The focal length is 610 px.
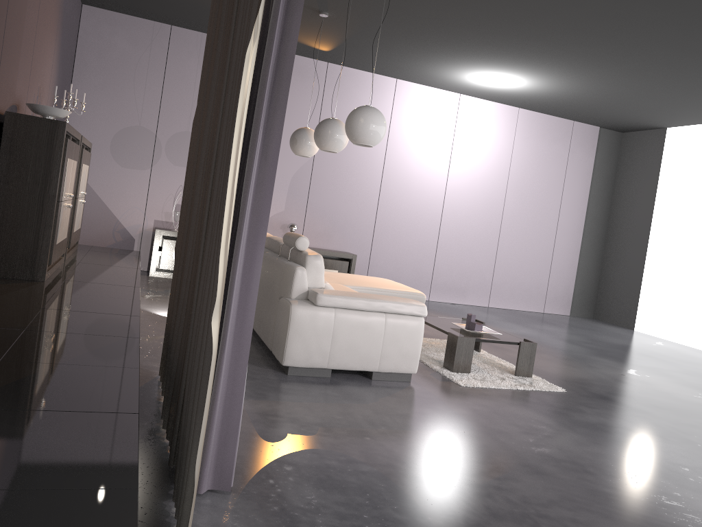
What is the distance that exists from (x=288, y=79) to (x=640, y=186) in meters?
8.50

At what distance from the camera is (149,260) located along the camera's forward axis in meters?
7.46

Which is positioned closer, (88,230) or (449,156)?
(88,230)

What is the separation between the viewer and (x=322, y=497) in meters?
2.22

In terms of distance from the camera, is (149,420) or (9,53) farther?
(9,53)

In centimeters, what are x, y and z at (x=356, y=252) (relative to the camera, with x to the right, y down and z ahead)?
(7, 26, 833)

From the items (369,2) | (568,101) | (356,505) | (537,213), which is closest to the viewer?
(356,505)

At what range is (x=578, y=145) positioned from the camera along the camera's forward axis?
9397mm

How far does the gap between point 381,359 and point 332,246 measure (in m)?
4.36

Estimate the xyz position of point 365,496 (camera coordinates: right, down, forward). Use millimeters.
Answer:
(55, 988, 2283)

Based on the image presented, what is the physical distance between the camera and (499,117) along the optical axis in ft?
29.2

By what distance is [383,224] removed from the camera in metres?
8.44

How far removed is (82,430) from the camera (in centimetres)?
177

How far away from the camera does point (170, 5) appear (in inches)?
258

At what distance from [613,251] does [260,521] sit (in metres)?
8.77

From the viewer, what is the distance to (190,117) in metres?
7.49

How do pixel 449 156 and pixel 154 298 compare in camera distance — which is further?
pixel 449 156

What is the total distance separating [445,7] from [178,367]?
4.20 m

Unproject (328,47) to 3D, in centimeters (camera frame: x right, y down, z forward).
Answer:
(-28, -223, 729)

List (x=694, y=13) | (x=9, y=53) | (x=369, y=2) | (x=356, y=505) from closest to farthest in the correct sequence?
(x=356, y=505) → (x=9, y=53) → (x=694, y=13) → (x=369, y=2)

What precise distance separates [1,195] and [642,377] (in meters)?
5.31

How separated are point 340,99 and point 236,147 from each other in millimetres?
6694

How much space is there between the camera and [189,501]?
5.47 ft
